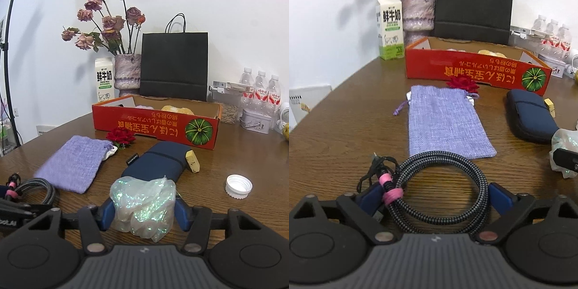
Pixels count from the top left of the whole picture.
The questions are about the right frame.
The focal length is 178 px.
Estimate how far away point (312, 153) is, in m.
0.191
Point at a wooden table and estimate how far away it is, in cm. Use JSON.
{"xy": [330, 137], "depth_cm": 21.7}
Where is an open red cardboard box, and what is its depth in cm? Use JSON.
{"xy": [474, 70], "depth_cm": 34.2}
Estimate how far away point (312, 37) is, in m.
0.603
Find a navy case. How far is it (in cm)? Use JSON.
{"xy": [528, 113], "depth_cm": 22.7}
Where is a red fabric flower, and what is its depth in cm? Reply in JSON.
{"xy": [463, 82], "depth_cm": 29.8}
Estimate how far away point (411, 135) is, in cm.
18.8
